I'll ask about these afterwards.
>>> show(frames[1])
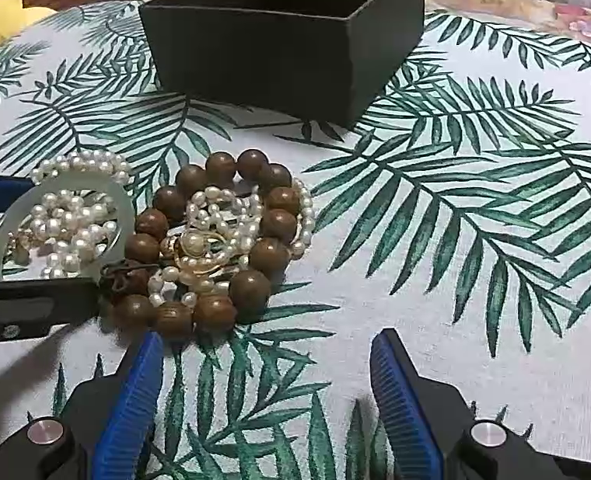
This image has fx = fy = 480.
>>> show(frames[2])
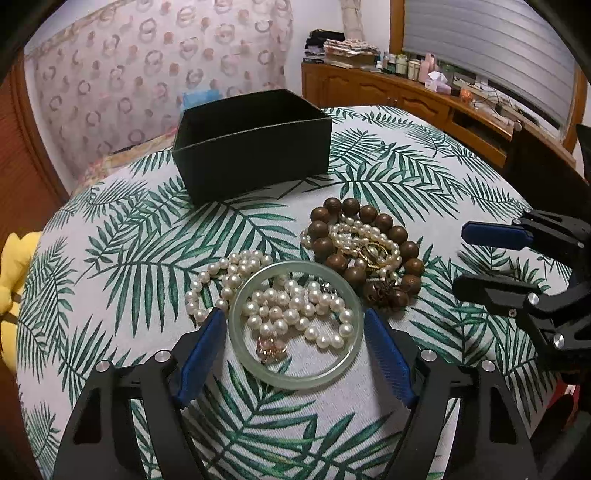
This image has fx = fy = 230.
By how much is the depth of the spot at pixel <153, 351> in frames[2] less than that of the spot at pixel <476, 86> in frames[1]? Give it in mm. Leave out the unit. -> 143
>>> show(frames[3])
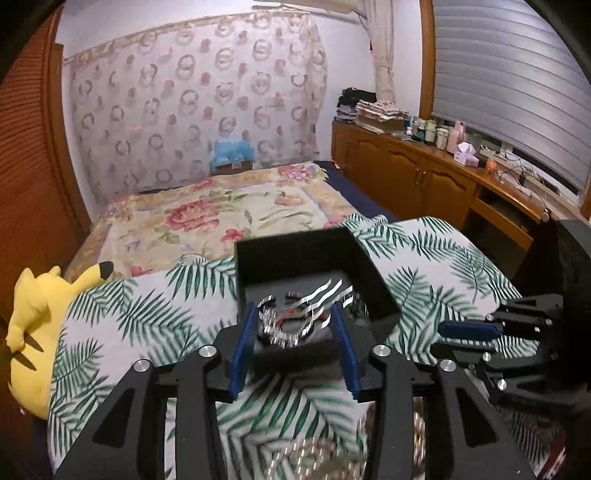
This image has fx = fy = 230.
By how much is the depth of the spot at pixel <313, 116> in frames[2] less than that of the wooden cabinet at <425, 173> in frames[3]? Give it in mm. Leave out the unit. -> 999
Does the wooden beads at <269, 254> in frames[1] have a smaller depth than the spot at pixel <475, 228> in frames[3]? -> yep
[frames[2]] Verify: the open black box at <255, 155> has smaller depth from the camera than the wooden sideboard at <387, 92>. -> yep
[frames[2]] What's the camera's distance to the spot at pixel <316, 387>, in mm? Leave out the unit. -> 100
